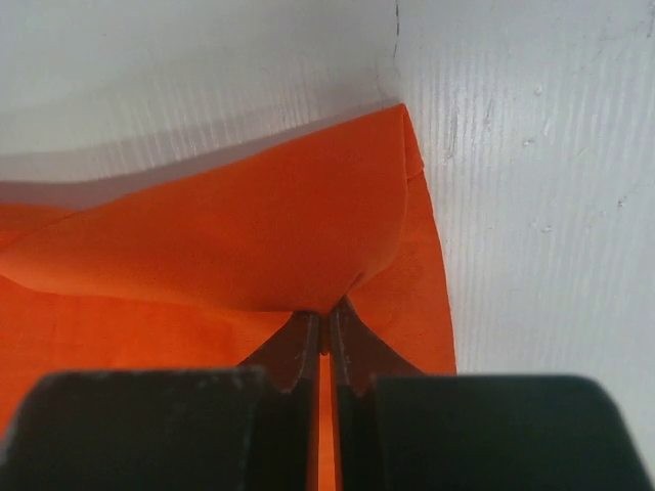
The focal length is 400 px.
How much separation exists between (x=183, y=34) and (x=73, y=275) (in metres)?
0.108

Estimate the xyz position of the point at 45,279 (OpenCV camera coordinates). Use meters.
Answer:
(-0.120, 0.012, 0.167)

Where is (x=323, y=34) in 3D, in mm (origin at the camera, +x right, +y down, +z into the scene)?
(-2, -83, 152)

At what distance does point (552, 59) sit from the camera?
0.148m

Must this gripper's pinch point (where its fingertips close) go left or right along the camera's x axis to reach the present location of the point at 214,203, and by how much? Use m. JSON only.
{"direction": "left", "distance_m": 0.044}

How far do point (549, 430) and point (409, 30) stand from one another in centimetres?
15.3

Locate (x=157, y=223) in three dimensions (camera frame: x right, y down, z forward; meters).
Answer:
(-0.069, -0.011, 0.160)

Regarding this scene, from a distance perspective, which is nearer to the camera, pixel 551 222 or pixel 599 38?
pixel 599 38

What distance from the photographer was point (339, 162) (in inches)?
6.14

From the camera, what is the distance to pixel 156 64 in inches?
6.41

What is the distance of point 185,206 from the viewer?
0.526 ft

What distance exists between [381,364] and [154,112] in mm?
150

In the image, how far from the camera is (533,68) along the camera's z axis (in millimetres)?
150

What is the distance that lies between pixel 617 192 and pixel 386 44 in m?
0.115

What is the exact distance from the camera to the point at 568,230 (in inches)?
6.90

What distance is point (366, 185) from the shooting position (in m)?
0.155

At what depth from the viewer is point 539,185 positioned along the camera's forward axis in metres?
0.168

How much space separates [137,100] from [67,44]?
0.111 ft

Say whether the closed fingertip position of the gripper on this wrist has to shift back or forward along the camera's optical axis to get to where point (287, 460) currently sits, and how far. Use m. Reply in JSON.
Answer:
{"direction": "back", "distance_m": 0.094}

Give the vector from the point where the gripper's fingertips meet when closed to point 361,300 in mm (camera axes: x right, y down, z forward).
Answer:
(16, 4, 29)

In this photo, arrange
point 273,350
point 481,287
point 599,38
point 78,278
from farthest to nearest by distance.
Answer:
point 481,287, point 78,278, point 599,38, point 273,350

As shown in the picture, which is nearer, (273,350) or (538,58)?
(273,350)

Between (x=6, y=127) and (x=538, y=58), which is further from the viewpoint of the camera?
(x=6, y=127)

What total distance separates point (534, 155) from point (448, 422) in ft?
0.529

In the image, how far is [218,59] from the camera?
0.160 m

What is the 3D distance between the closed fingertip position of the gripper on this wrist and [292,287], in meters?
0.013

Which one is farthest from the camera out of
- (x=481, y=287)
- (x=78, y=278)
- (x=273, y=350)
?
(x=481, y=287)
